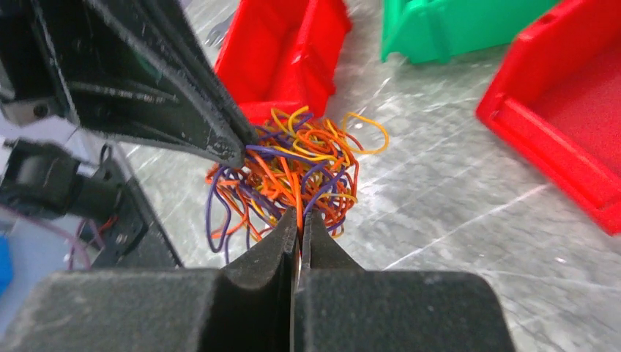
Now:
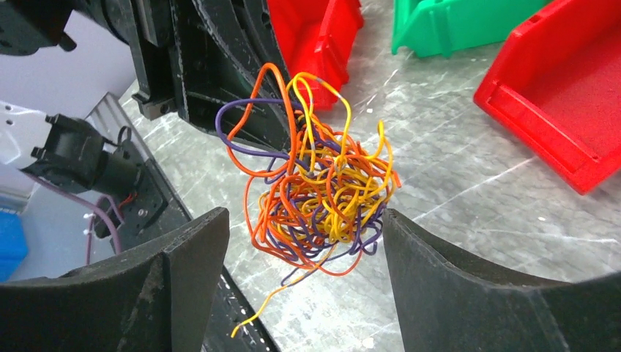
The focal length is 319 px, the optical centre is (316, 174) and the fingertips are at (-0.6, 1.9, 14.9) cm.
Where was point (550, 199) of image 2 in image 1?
[570, 235]
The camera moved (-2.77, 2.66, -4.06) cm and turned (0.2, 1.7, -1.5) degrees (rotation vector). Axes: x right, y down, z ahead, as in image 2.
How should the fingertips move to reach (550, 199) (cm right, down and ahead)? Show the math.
Same point in image 1: (570, 235)
Lens distortion: small
With the camera's turn undone = (570, 235) rotated by (-0.2, -1.7, 1.5) degrees = (553, 241)
Shift in y = 241 - 199 = 42 px
Pixels from centre = 241 - 174 = 67 px
Depth = (focal length * move down - pixels from centre * move ahead) / shift = (319 * 2.66 - 67 * (-4.06)) / 42 = (848.54 - (-272.02)) / 42 = 1120.56 / 42 = 26.7 cm
Right of the camera: about 19.9 cm
Down from the camera: about 2.1 cm
Offset = (right, down, depth) - fingertips = (19.9, 2.1, 26.7) - (-0.6, 1.9, 14.9) = (20.5, 0.2, 11.8) cm
Is that point where the fingertips would close? no
